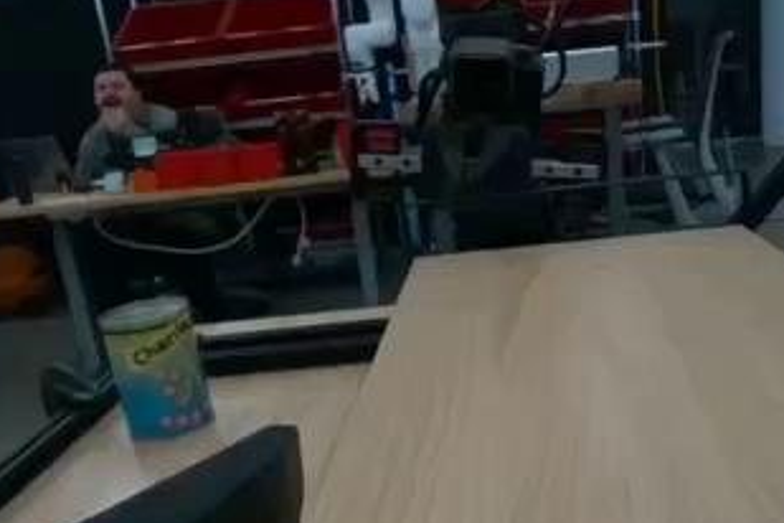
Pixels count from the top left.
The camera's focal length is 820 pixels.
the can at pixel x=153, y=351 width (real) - 2.5 inches
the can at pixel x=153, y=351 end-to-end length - 4.3 inches
